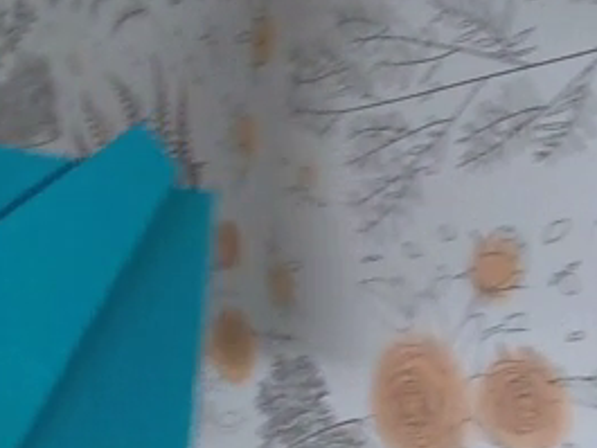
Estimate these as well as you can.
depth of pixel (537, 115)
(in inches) 8.9 inches
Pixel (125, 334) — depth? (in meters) 0.238 meters
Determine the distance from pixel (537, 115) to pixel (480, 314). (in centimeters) 5.7 centimeters
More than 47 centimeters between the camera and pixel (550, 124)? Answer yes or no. No
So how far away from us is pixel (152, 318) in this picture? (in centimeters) 24.1 centimeters
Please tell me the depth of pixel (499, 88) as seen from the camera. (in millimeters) 237 millimeters
